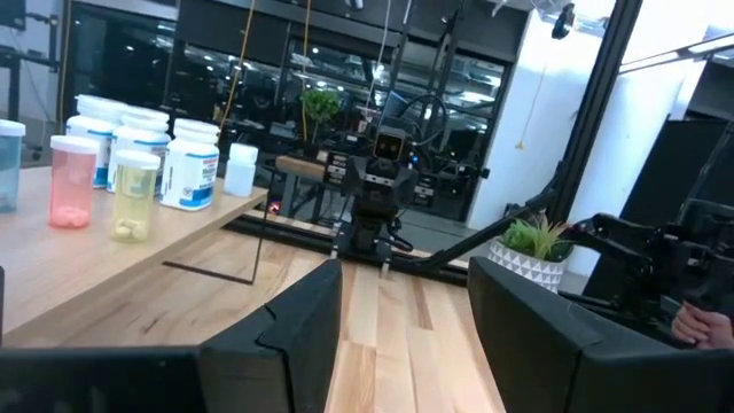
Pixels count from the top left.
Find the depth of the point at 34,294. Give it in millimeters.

180 mm.

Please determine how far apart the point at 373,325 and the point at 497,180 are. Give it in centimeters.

402.8 cm.

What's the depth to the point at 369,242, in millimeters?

765 mm.

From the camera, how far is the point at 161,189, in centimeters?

38.0 cm.

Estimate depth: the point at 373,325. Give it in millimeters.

534 mm.

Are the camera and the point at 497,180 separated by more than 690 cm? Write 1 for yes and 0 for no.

0

